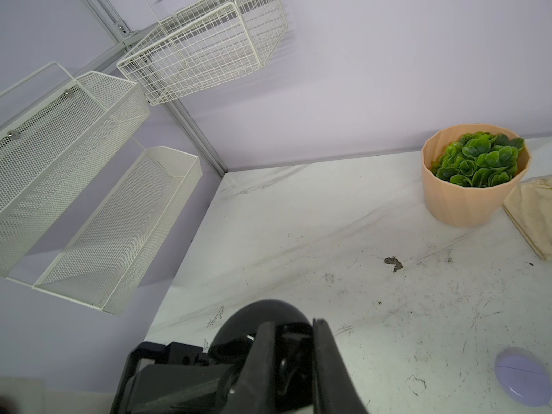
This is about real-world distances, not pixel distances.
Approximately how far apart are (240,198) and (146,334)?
0.386 meters

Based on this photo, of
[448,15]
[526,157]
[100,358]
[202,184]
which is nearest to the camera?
[526,157]

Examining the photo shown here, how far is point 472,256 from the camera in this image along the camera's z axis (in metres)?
0.367

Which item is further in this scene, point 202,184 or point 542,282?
point 202,184

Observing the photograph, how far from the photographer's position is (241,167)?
819 mm

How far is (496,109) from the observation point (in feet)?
1.431

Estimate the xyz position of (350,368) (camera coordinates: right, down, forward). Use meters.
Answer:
(0.117, 0.233, 0.358)

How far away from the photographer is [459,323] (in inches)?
13.00

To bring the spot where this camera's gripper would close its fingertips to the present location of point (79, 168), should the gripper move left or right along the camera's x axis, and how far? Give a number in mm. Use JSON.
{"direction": "left", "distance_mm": 303}

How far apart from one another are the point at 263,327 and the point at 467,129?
469 millimetres

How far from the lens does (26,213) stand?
12.67 inches

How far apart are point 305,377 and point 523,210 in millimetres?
496

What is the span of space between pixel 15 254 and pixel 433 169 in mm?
641

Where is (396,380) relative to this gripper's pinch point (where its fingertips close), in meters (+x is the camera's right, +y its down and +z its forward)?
(0.168, 0.184, 0.231)

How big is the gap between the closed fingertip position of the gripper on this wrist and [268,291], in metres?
0.413

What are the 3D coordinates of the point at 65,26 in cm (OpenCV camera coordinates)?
(-41.2, -33.2, 47.6)

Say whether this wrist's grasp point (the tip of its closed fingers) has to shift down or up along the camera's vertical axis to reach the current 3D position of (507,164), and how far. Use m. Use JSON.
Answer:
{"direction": "up", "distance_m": 0.105}

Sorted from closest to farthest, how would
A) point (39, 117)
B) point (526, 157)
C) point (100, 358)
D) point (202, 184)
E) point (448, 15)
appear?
point (526, 157) < point (448, 15) < point (39, 117) < point (100, 358) < point (202, 184)

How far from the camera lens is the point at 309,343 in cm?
9.1

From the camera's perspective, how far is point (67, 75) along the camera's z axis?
1.546 ft

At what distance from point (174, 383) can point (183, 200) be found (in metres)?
0.452

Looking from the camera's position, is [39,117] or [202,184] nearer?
[39,117]

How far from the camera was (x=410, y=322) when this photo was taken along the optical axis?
35.6 centimetres

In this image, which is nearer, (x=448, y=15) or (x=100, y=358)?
(x=448, y=15)

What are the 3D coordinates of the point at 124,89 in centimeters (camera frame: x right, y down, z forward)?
(-28.3, -20.8, 45.3)

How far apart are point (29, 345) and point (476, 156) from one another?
79.0 centimetres

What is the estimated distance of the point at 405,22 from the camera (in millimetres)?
381
